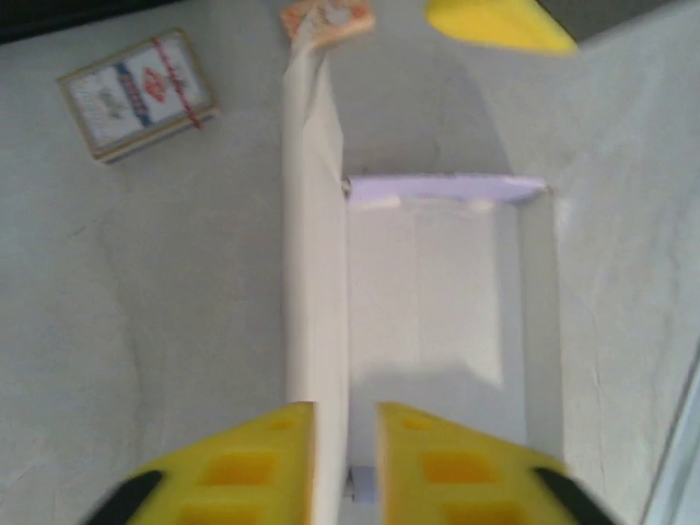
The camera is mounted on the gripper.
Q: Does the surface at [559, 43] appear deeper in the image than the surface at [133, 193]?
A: no
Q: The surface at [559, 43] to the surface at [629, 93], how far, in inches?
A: 10.7
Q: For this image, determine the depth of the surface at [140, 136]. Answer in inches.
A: 10.9
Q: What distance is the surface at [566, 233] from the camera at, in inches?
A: 12.3
